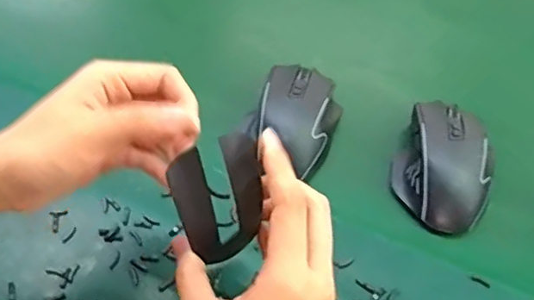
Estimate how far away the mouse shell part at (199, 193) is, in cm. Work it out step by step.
Edge pixels: (219, 138), (219, 263)
True size ≈ 7.0 cm
Apparent size = 263 - 138 = 125 px
Focal length ≈ 580 px
Depth = focal length * true size / apparent size = 580 * 7.0 / 125 = 32.5 cm
